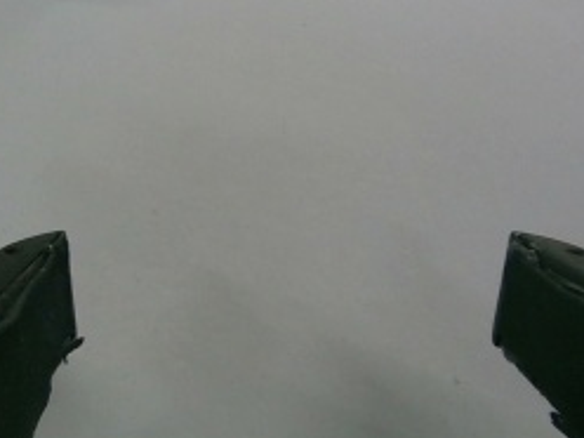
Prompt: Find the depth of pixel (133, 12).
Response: around 198 millimetres

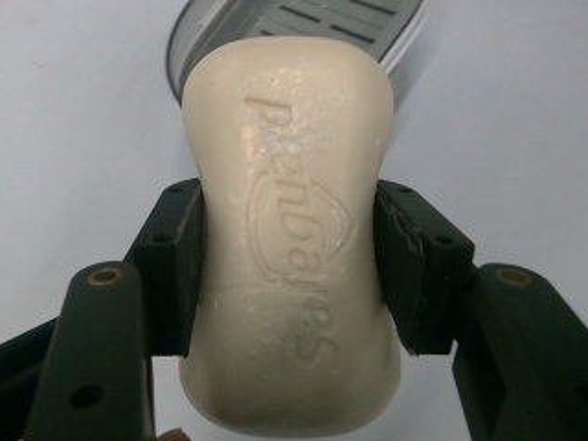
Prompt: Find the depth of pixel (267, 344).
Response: around 89 millimetres

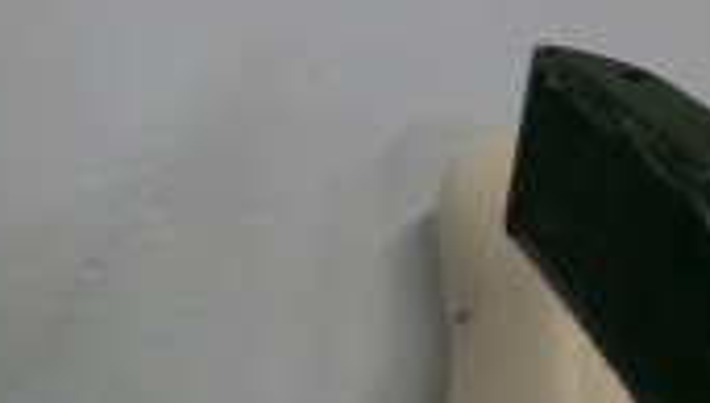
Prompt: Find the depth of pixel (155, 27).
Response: around 171 millimetres

